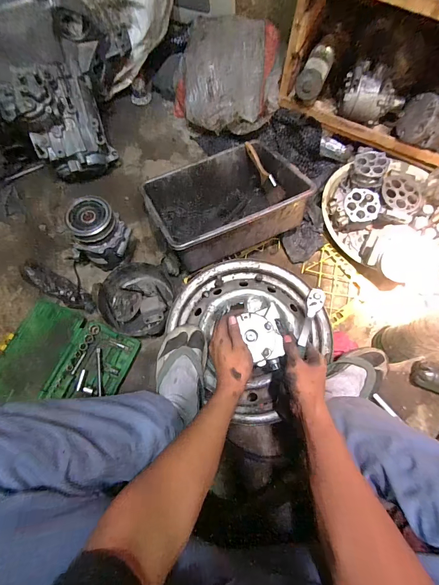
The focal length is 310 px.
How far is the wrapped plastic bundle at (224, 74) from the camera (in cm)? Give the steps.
Edges: (233, 15), (233, 134)
Actual size parallel to the image plane: about 37.8 cm
Size in the image = 134 - 15 = 119 px
Depth = focal length * actual size / size in the image = 310 * 37.8 / 119 = 98.5 cm
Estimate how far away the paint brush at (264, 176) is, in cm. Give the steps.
Edges: (247, 142), (278, 203)
Actual size parallel to the image plane: about 20.0 cm
Size in the image = sqrt((278 - 247)^2 + (203 - 142)^2) = 68 px
Depth = focal length * actual size / size in the image = 310 * 20.0 / 68 = 91.2 cm
